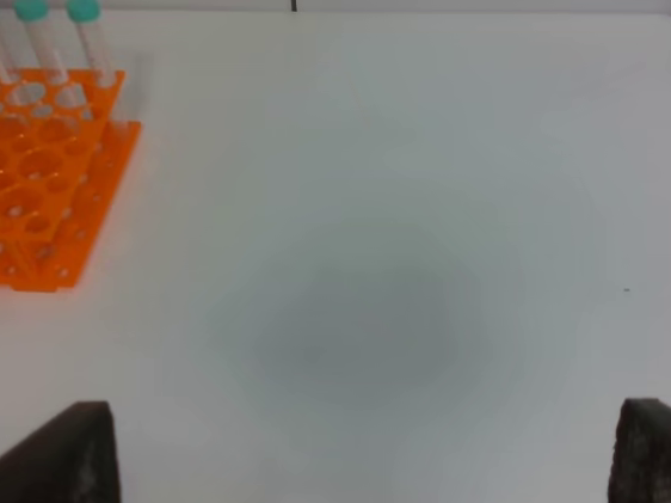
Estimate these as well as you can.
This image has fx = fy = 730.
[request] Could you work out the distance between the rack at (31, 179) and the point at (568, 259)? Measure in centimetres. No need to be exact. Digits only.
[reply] 36
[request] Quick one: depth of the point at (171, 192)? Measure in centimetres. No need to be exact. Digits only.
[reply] 54
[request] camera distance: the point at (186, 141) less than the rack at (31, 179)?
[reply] No
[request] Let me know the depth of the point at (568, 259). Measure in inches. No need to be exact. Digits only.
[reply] 19
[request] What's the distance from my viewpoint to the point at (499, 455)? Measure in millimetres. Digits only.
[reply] 396
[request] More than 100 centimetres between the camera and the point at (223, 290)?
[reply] No
